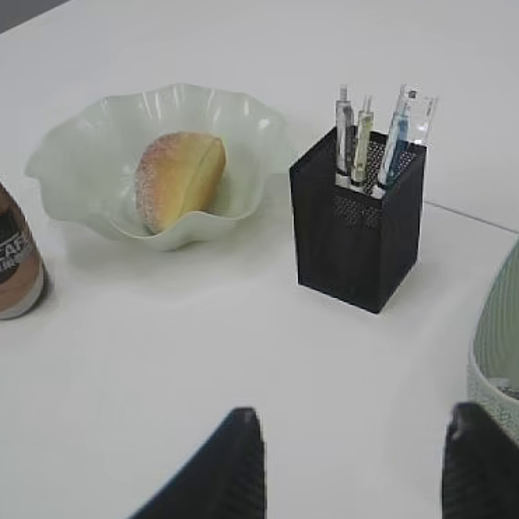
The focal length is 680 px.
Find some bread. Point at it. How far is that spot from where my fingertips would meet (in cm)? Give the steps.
Where the fingertips would meet: pixel (351, 424), depth ≈ 12.1 cm
Bread: pixel (182, 164), depth ≈ 55.7 cm
Ahead = object depth - fingertip depth = 55.7 - 12.1 = 43.6 cm
Right of the fingertips ≈ -14.1 cm
Down from the fingertips ≈ -12.0 cm
Distance = √(ahead² + right² + down²) = √(43.6² + (-14.1)² + (-12.0)²) = 47.4 cm
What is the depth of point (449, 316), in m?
0.512
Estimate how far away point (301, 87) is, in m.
0.765
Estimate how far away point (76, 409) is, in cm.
45.5
